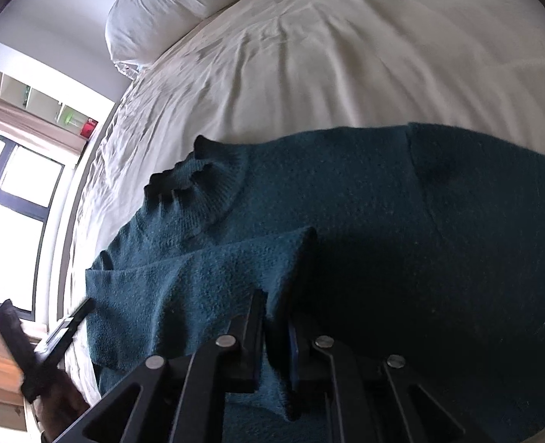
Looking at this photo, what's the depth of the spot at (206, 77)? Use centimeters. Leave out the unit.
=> 36.6
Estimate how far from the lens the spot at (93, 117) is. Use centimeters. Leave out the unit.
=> 155.1
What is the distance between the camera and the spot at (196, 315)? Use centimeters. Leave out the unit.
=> 15.7
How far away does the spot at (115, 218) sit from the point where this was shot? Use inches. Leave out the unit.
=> 14.5
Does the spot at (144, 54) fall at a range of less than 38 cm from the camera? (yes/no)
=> No.
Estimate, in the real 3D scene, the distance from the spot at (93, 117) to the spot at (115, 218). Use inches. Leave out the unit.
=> 81.0
